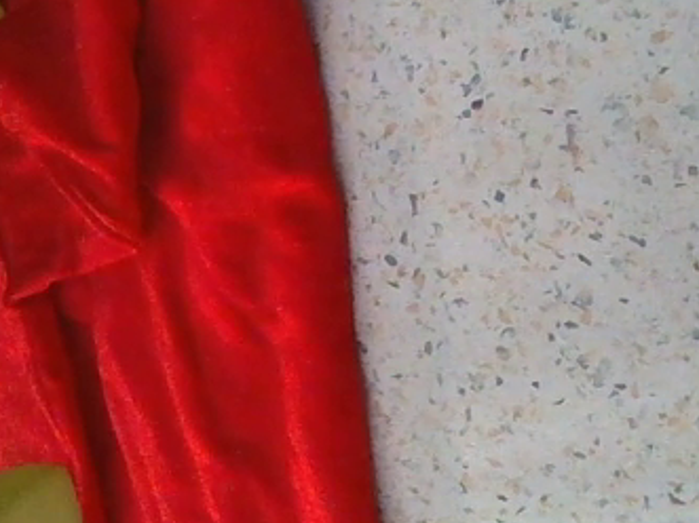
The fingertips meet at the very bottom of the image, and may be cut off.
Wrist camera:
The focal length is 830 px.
Q: How far ahead of your fingertips is the red cloth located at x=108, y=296, counting only the way the gripper faces? In centimeters, please.
A: about 12.1 centimeters
Q: What side-to-side motion aligns the claw with the red cloth? In centimeters, please.
A: left 8.7 centimeters
